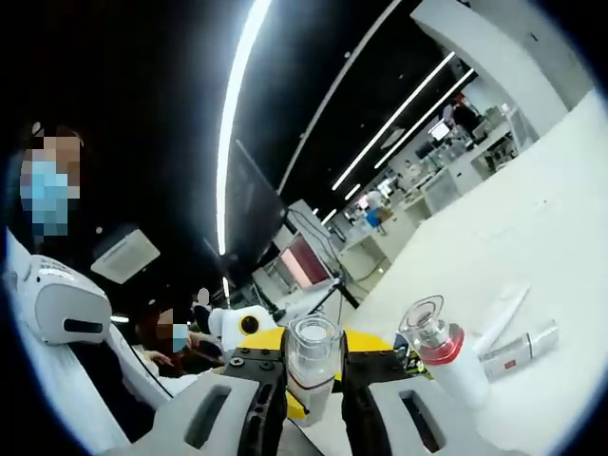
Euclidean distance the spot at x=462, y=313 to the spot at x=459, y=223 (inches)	19.8
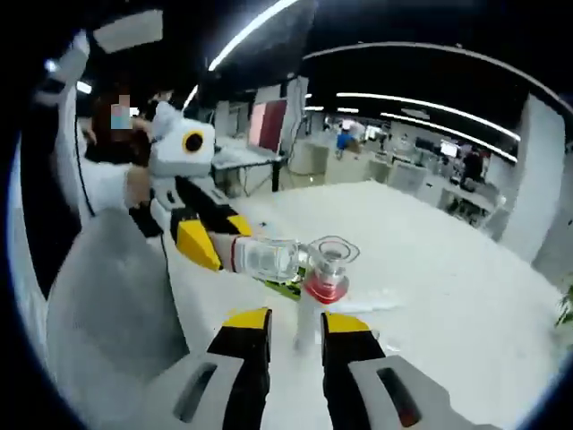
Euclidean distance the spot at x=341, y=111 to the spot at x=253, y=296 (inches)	209.3
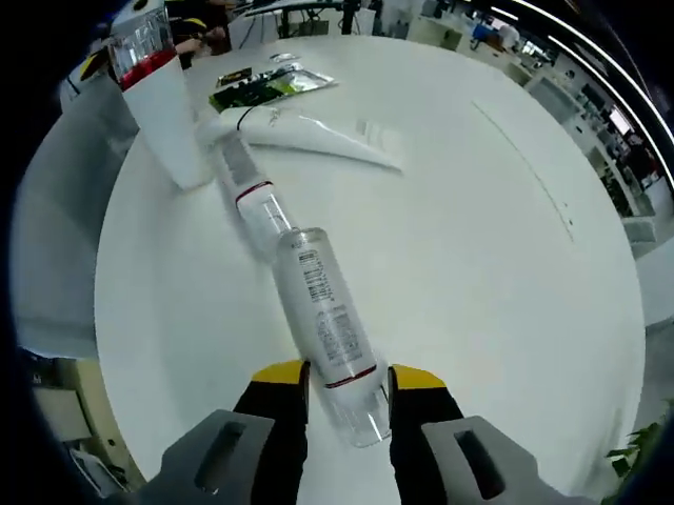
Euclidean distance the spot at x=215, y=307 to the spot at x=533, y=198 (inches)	13.7
